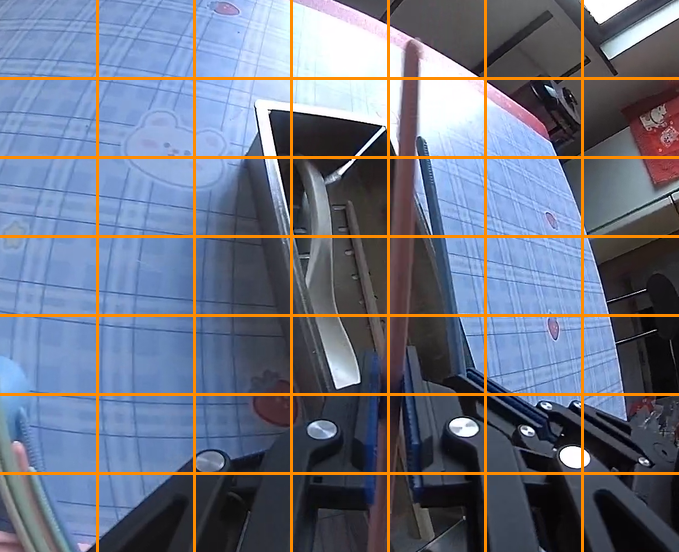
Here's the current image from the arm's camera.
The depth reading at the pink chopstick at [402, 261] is 11.7 cm.
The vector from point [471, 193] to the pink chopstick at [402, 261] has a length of 25.0 cm.
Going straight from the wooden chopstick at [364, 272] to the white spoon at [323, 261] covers 4.2 cm.
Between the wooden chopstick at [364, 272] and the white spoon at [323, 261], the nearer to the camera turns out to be the white spoon.
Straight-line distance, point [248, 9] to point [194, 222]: 23.4 cm.
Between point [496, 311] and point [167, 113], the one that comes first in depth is point [167, 113].
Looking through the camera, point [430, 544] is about 18.0 cm away.
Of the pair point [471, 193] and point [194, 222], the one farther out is point [471, 193].
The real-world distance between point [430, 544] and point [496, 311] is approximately 19.9 cm.
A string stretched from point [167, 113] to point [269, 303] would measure 14.0 cm.
